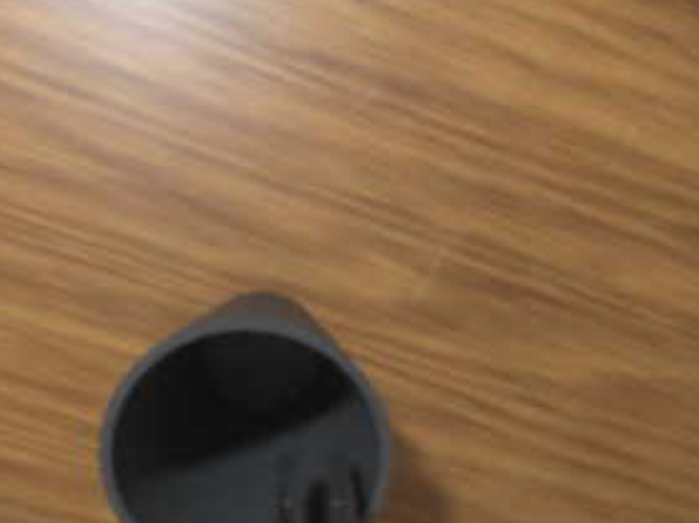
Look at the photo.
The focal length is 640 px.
Query: Which lies at a shorter distance from the camera: the cup at pixel (230, 436) or the spot at (692, 257)? Tell me briefly.
Result: The nearer one is the cup at pixel (230, 436).
Query: What is the depth value of the spot at (318, 403)? Tell me briefly.
Result: The camera is 9.2 inches from the spot at (318, 403).
Query: Estimate the true distance between the spot at (167, 101) and the spot at (318, 403). Tell me briefly.
Result: About 4.9 inches, straight-line.
Query: distance from camera to the spot at (167, 101)? Tell me briefly.
Result: Approximately 9.4 inches.
Query: More than 6.4 inches between the camera and the spot at (652, 189)?
Result: yes
Query: What's the camera depth reading for the spot at (582, 99)? Tell me briefly.
Result: Estimated at 10.1 inches.
Query: the camera and the spot at (111, 370) more than 4.3 inches apart?
Result: yes
